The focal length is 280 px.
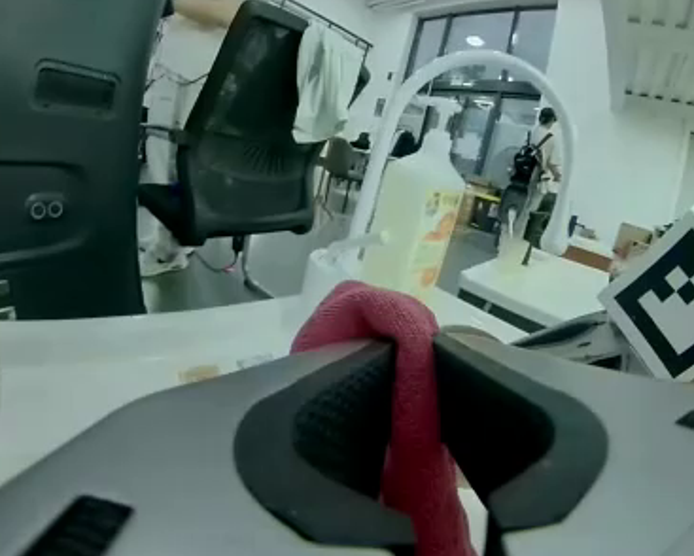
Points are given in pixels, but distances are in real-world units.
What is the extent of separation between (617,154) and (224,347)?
15.757 ft

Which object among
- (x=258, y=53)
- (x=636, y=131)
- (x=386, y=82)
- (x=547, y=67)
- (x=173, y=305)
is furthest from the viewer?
(x=386, y=82)

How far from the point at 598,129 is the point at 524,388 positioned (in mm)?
4821

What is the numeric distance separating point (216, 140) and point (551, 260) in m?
1.197

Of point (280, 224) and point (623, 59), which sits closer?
point (280, 224)

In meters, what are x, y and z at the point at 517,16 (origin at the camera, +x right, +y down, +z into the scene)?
(2.984, -4.690, 3.129)

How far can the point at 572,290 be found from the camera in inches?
26.12

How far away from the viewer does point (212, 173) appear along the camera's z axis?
2.296 ft

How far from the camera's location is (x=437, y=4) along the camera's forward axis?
12.611 feet

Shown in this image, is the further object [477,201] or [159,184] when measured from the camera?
[477,201]

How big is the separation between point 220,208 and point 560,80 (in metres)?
4.932

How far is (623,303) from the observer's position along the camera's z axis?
0.426 ft

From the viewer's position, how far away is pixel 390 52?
16.141 feet

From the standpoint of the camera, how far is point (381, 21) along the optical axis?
192.63 inches

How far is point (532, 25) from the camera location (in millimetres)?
3020

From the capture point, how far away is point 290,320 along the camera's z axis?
1.153 feet

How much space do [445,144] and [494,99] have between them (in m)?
5.379

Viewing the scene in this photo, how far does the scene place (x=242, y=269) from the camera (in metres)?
1.391

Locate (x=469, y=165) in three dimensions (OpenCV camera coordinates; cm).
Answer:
(226.4, -204.0, 465.9)

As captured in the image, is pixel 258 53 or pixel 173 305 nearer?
pixel 258 53

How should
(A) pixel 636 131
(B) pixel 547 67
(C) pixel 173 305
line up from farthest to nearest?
(B) pixel 547 67 → (A) pixel 636 131 → (C) pixel 173 305

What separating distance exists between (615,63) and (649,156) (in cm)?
165.0

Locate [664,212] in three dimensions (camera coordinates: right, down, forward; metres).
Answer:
(4.237, -0.569, 2.354)
